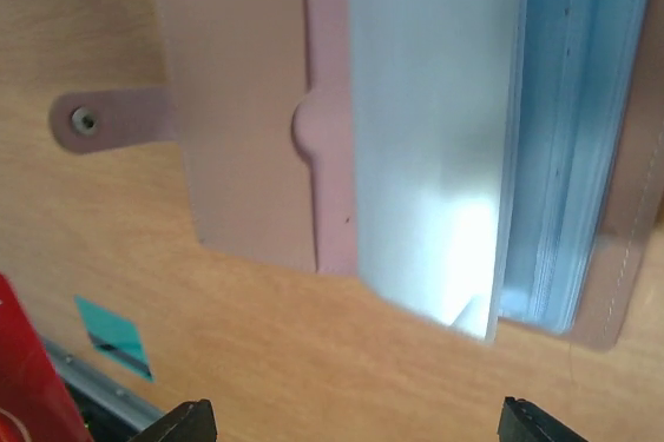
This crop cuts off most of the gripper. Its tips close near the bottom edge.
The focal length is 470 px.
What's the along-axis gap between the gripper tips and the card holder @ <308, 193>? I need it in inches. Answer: The gripper's remaining advance to be level with the card holder @ <308, 193> is 3.4 in.
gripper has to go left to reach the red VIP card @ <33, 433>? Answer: yes
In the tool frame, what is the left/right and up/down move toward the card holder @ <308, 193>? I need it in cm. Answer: Aligning the claw with the card holder @ <308, 193> in the tool frame takes 1.8 cm left and 2.2 cm up.
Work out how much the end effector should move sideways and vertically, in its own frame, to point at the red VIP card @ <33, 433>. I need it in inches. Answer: The in-plane displacement from the gripper axis to the red VIP card @ <33, 433> amounts to 3.9 in left and 1.5 in down.
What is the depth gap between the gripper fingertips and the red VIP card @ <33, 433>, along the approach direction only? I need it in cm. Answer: Ignoring sideways offset, the red VIP card @ <33, 433> is ahead of the fingertips along the tool axis by 3.3 cm.
